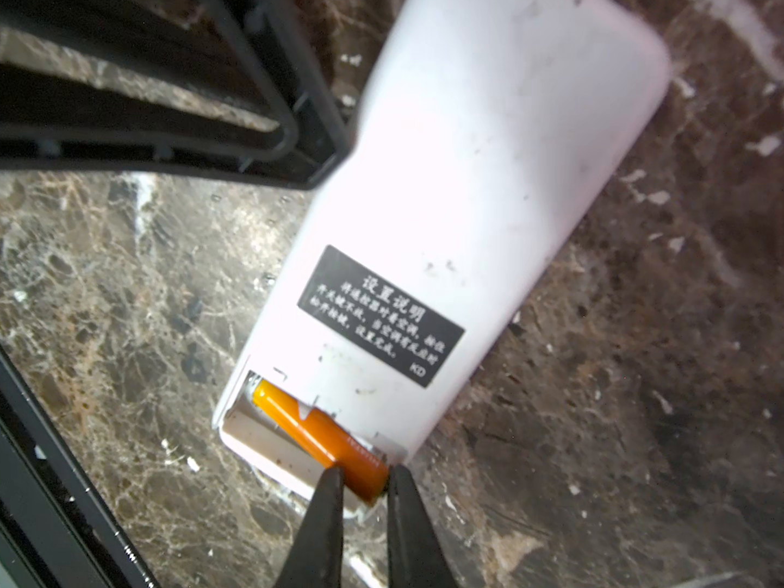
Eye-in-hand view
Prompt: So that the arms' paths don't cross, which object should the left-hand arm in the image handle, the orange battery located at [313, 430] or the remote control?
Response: the orange battery

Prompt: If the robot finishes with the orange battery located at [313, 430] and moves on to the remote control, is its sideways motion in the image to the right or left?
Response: right

